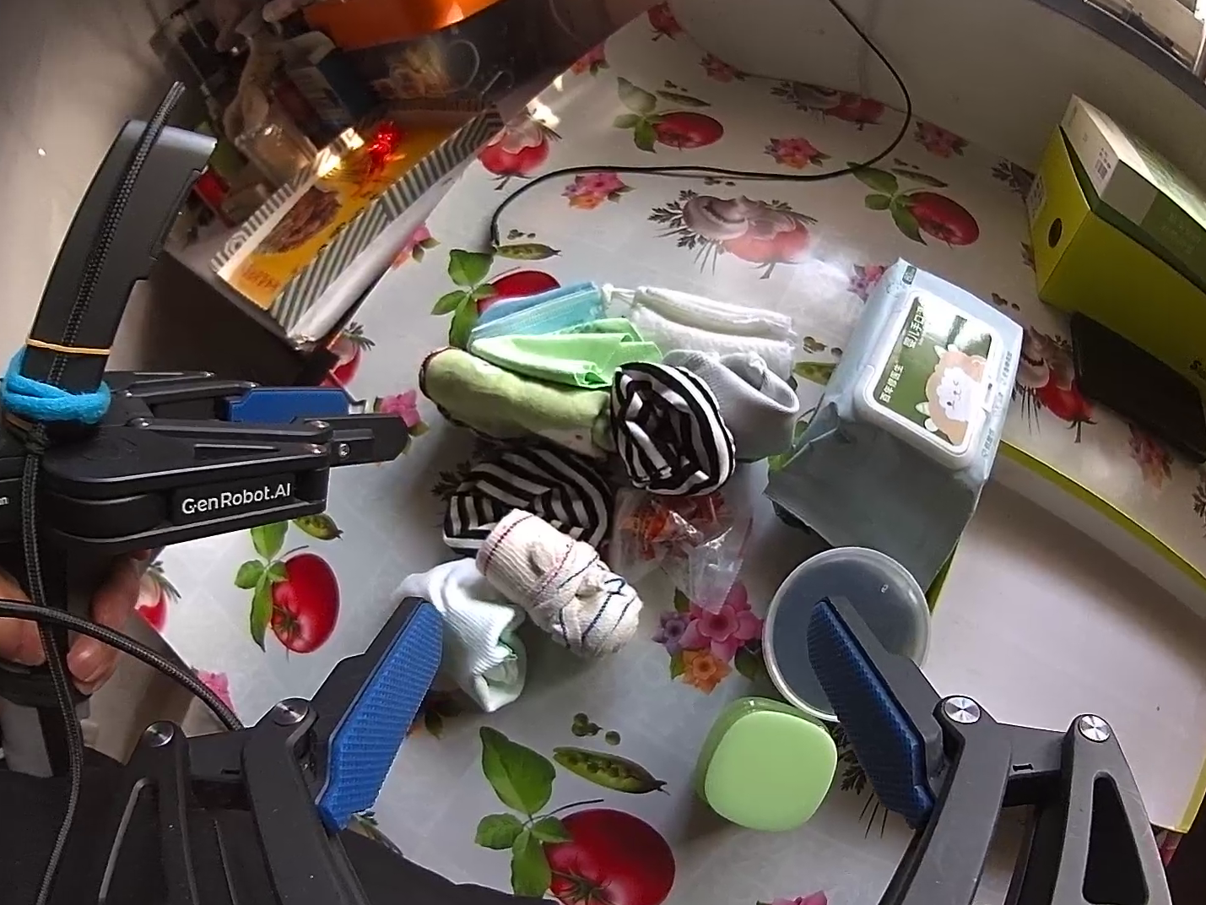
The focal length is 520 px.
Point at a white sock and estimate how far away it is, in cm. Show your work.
Pixel: (559, 578)
Endpoints: (497, 524), (625, 642)
Size in pixels = sqrt((625 - 497)^2 + (642 - 524)^2) = 174 px
Physical size: about 8.0 cm
Distance from the camera = focal length * physical size / size in pixels = 520 * 8.0 / 174 = 23.9 cm
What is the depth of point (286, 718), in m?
0.068
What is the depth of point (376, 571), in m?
0.291
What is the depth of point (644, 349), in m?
0.295
